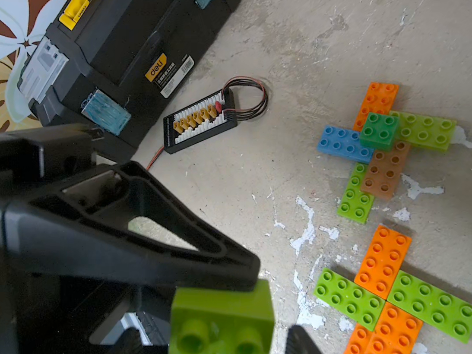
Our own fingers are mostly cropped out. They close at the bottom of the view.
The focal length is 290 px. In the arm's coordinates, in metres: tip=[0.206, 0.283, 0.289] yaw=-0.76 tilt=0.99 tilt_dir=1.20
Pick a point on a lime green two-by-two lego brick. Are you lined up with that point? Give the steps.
Lime green two-by-two lego brick: at (219, 345)
Going straight down, the gripper lands at: (212, 342)
Gap right in the image ≈ 0.006 m
Gap up in the image ≈ 0.000 m
Image right, in the arm's axes = (cos(yaw), sin(yaw)) = (cos(-0.76), sin(-0.76)) = (0.725, -0.689)
Image up, in the arm's axes = (-sin(yaw), cos(yaw)) = (0.689, 0.725)
Move = gap right × image right + gap up × image up = 0.006 × (0.725, -0.689) + 0.000 × (0.689, 0.725) = (0.004, -0.004) m
Goal = tip + move = (0.206, 0.283) + (0.004, -0.004) = (0.210, 0.279) m
Length of the move = √(0.004² + (-0.004)²) = 0.006 m
Lined up (within 0.02 m)? 0.006 < 0.02, so yes
